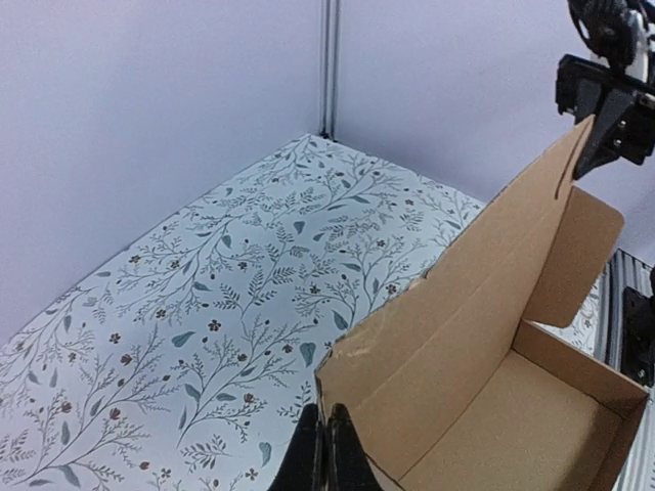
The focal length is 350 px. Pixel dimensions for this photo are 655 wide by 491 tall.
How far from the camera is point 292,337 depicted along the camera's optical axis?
41.7 cm

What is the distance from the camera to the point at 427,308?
129 millimetres

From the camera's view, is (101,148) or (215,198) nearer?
(101,148)

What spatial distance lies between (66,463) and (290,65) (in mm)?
757

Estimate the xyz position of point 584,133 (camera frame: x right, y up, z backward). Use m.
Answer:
(0.184, 0.075, -0.191)

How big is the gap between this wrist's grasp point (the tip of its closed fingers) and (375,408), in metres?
0.055

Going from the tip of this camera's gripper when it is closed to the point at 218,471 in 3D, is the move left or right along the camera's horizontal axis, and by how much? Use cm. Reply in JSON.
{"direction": "left", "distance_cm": 10.9}

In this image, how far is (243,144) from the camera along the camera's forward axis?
0.651m

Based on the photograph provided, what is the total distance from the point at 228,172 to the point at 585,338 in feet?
2.249

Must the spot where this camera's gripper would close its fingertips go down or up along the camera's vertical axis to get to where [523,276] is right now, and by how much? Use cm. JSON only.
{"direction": "up", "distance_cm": 2.5}

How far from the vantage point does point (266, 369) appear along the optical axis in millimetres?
384

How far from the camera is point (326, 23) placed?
65.8 centimetres

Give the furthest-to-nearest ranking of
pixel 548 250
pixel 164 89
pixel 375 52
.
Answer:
pixel 375 52 → pixel 164 89 → pixel 548 250

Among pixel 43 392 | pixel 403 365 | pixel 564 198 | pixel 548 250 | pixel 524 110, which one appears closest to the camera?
pixel 403 365

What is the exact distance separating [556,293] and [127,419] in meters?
0.480

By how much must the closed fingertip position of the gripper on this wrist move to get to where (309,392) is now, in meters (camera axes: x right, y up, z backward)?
(-0.017, -0.118, -0.274)

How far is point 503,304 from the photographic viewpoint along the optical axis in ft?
0.746

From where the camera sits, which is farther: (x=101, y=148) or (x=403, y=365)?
(x=101, y=148)

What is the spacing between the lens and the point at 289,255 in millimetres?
518

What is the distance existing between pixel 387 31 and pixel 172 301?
0.637m

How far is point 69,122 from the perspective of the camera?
350 millimetres

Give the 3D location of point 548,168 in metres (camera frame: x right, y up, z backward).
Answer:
(0.125, 0.040, -0.166)

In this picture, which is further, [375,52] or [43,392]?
[375,52]

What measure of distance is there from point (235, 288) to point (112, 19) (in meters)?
0.407

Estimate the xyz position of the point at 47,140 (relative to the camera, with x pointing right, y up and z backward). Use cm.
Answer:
(-35.1, 12.6, -33.4)

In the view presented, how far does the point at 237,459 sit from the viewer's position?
0.304 metres

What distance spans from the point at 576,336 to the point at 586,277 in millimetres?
230
